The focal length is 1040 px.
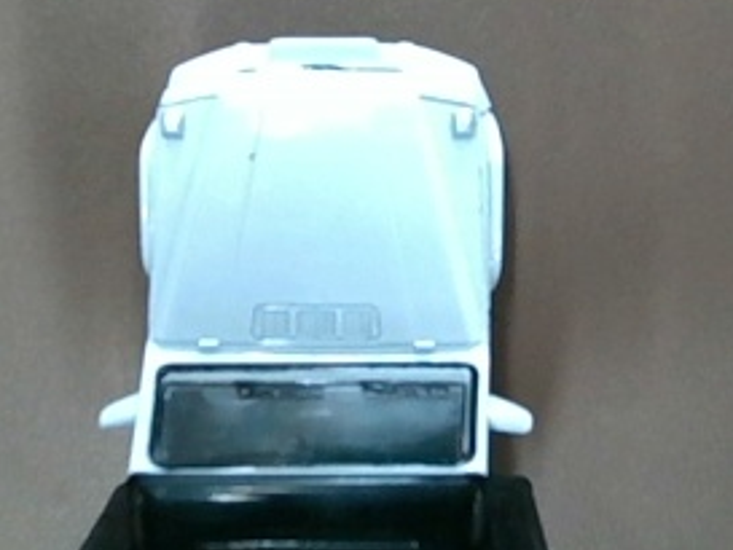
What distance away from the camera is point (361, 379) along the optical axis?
0.140 meters

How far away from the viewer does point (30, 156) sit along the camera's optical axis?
0.553ft

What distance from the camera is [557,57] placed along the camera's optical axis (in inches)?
6.44

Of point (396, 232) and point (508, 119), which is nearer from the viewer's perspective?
point (396, 232)

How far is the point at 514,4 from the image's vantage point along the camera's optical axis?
0.531 ft

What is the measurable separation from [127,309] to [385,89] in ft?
0.196

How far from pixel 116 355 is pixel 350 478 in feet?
0.190

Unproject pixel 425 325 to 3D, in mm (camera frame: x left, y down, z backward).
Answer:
(-8, 7, -141)

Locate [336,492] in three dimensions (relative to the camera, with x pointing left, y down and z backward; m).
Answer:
(0.004, 0.027, -0.135)

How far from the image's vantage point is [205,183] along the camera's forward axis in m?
0.144

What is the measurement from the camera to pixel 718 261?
17.1cm

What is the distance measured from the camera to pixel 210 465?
0.137 meters

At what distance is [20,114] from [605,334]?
0.335 ft

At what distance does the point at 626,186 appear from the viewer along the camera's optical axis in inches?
6.62

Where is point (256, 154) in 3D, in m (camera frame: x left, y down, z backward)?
(0.015, -0.017, -0.145)

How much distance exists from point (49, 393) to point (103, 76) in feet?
0.176

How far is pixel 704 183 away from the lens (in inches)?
6.61

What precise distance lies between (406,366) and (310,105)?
0.038 meters

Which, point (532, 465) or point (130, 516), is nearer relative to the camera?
point (130, 516)

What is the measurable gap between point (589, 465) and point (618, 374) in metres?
0.016

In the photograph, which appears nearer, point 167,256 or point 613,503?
point 167,256
